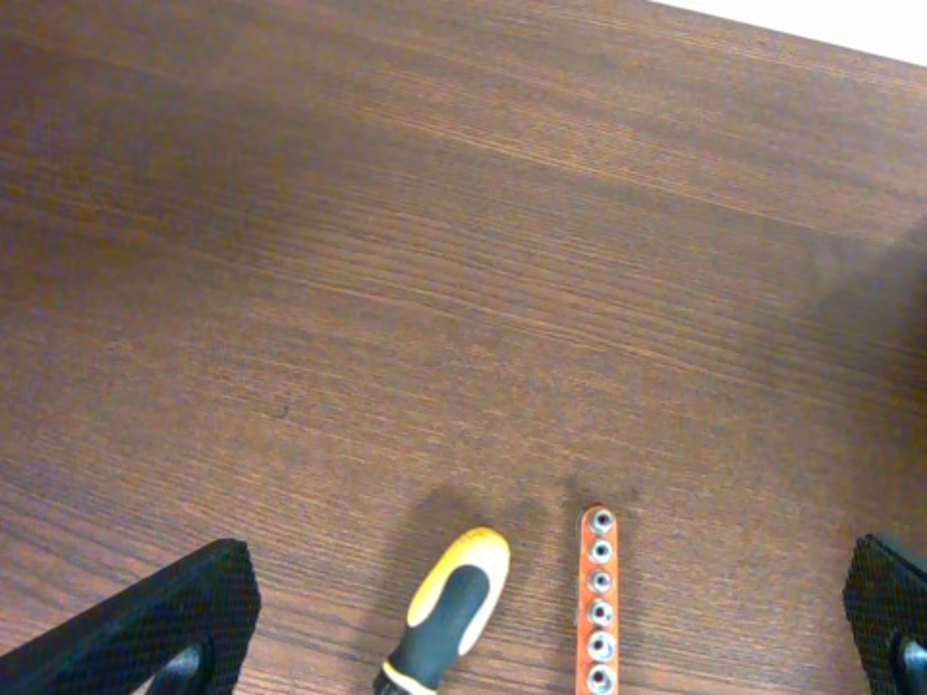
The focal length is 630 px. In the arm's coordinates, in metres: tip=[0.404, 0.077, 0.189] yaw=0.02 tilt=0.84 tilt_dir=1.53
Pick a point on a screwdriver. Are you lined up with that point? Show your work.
Screwdriver: pixel (447, 609)
Where the gripper would land if it went straight down: (522, 588)
Gap right in the image ≈ -0.030 m
Gap up in the image ≈ -0.008 m
Image right, in the arm's axes = (cos(yaw), sin(yaw)) = (cos(0.02), sin(0.02)) = (1.000, 0.020)
Image up, in the arm's axes = (-sin(yaw), cos(yaw)) = (-0.020, 1.000)
Move = gap right * image right + gap up * image up = -0.030 * (1.000, 0.020) + (-0.008) * (-0.020, 1.000) = (-0.030, -0.009) m
New position = tip + move = (0.404, 0.077) + (-0.030, -0.009) = (0.374, 0.068) m
Length of the move = sqrt((-0.030)^2 + (-0.009)^2) = 0.031 m
Lined up (within 0.02 m)? 0.031 >= 0.02, so no
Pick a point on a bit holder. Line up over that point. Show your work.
Bit holder: pixel (599, 597)
Where the gripper would land if it went straight down: (522, 588)
Gap right in the image ≈ 0.033 m
Gap up in the image ≈ -0.004 m
Image right, in the arm's axes = (cos(yaw), sin(yaw)) = (cos(0.02), sin(0.02)) = (1.000, 0.020)
Image up, in the arm's axes = (-sin(yaw), cos(yaw)) = (-0.020, 1.000)
Move = gap right * image right + gap up * image up = 0.033 * (1.000, 0.020) + (-0.004) * (-0.020, 1.000) = (0.033, -0.003) m
New position = tip + move = (0.404, 0.077) + (0.033, -0.003) = (0.437, 0.074) m
Length of the move = sqrt(0.033^2 + (-0.003)^2) = 0.033 m
Already lined up (within 0.02 m)? 0.033 >= 0.02, so no
